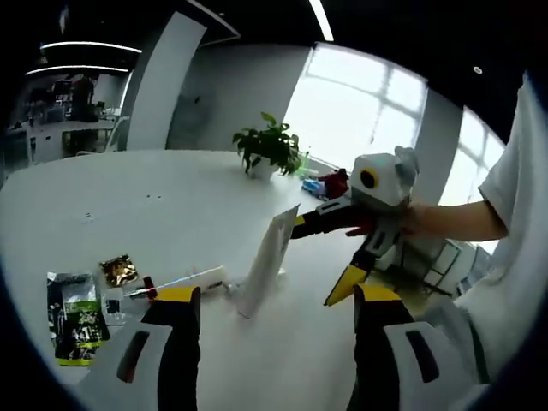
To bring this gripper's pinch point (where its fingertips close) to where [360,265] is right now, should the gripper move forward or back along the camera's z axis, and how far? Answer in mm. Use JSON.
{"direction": "forward", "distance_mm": 57}

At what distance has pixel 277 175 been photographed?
1.236m

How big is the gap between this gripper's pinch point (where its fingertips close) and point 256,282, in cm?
6.3

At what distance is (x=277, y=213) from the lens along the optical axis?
2.077 feet

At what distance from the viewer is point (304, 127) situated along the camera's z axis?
7.509ft

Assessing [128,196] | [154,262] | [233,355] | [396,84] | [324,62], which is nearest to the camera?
[233,355]

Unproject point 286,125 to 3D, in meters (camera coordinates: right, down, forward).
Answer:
(0.048, -0.467, 0.991)

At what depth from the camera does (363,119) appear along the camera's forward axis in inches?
77.84

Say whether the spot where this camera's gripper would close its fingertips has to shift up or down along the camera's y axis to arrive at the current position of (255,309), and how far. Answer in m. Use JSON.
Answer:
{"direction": "down", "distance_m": 0.078}

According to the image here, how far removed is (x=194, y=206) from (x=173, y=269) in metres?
0.245

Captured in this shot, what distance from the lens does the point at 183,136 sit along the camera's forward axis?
293.5 cm

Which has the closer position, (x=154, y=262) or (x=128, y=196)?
(x=154, y=262)

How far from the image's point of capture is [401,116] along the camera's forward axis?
1.764 meters

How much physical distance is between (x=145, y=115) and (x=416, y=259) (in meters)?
4.350

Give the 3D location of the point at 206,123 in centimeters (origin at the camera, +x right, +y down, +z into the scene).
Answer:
(-122.2, -139.6, 271.4)

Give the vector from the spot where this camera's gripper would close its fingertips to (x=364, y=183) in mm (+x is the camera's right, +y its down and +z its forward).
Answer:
(107, -76, 76)

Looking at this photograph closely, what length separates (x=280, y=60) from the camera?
82.32 inches

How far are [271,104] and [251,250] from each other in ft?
8.094

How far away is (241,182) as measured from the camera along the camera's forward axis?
0.811m

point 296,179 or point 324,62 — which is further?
point 324,62

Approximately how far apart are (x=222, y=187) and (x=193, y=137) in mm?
2814

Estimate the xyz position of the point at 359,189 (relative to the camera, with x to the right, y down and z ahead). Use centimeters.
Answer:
(10.4, -2.0, 21.6)

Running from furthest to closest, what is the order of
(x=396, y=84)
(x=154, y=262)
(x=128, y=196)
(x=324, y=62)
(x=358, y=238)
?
(x=324, y=62)
(x=396, y=84)
(x=358, y=238)
(x=128, y=196)
(x=154, y=262)

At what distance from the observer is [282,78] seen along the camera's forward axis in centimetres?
216.2

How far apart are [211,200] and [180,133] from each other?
3.243 m

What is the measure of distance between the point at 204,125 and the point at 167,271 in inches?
122.10

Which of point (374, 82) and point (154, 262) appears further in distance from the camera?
point (374, 82)
